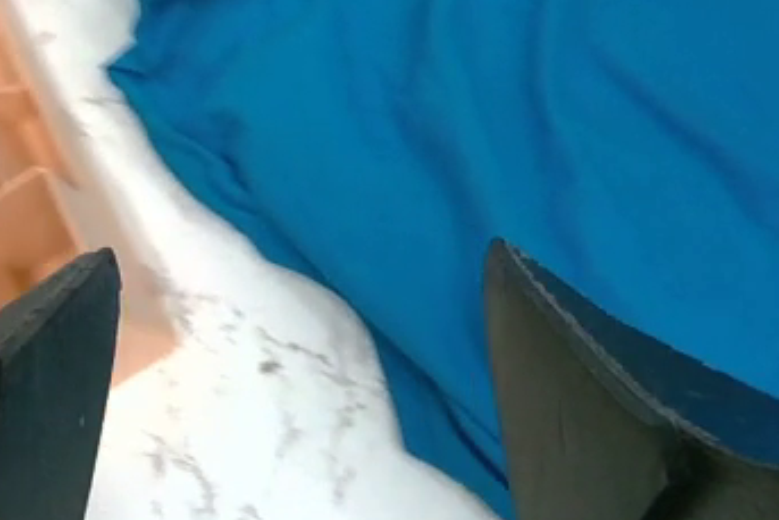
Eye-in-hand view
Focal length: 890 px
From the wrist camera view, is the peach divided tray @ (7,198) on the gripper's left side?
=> Yes.
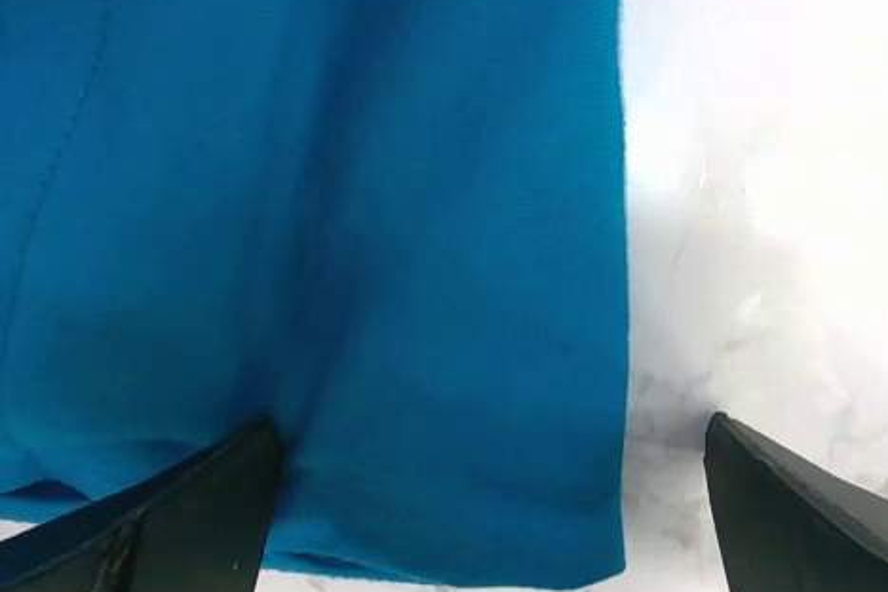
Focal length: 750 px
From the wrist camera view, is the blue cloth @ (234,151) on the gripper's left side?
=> Yes.
